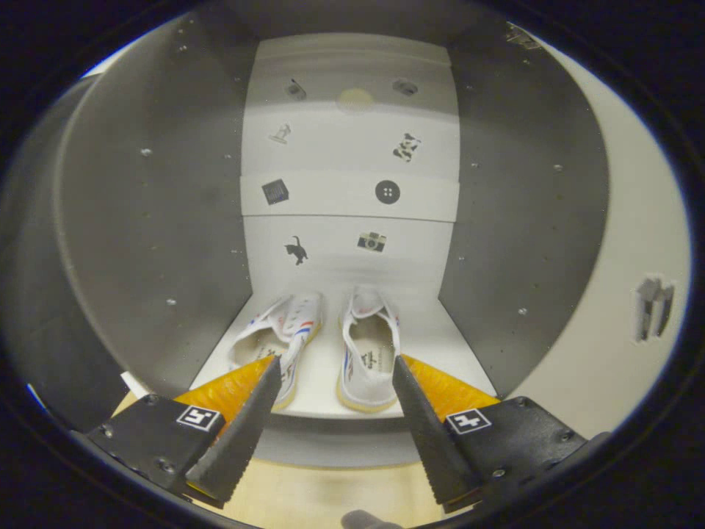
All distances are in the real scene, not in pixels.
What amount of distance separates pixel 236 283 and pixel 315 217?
168 millimetres

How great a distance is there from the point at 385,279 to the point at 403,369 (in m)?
0.268

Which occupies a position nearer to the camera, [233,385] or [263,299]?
[233,385]

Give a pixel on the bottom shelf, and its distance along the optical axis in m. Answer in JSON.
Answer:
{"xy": [315, 382], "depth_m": 0.221}

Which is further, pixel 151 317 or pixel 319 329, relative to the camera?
pixel 319 329

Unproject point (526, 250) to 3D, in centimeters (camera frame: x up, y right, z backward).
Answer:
(1.7, 17.9, -19.3)

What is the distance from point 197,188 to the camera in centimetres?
21.5

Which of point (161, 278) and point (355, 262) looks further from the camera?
point (355, 262)

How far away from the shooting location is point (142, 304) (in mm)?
140

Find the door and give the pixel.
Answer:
(616, 294)

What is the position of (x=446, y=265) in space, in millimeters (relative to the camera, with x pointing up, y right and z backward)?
(-2, 163, -389)

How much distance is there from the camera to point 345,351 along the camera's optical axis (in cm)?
25.7

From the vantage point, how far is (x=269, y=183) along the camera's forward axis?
0.326m

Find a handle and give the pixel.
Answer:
(654, 308)

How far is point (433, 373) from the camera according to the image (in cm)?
12.1

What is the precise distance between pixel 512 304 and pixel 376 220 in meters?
0.237

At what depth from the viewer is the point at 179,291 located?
19.6cm

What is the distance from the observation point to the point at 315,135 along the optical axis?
0.303 meters

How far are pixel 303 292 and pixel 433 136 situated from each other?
0.358m

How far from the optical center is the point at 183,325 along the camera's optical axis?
197 millimetres

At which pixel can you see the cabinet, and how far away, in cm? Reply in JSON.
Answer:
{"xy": [345, 147], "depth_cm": 31.2}
